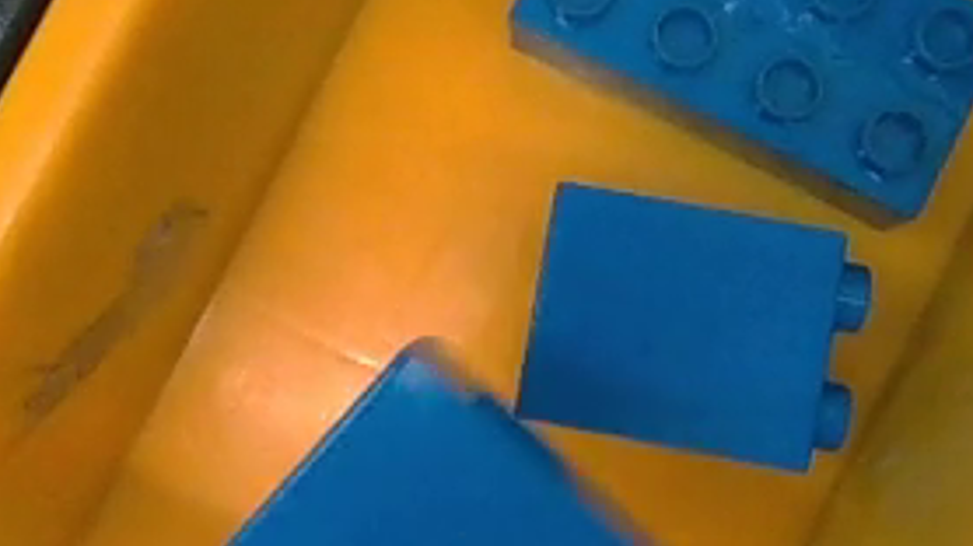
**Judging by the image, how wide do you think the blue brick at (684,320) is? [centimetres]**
3.8 centimetres

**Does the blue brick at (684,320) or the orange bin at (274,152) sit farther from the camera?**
the orange bin

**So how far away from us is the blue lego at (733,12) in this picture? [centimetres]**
19.3 centimetres

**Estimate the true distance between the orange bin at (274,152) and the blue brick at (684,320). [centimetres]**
6.9 centimetres

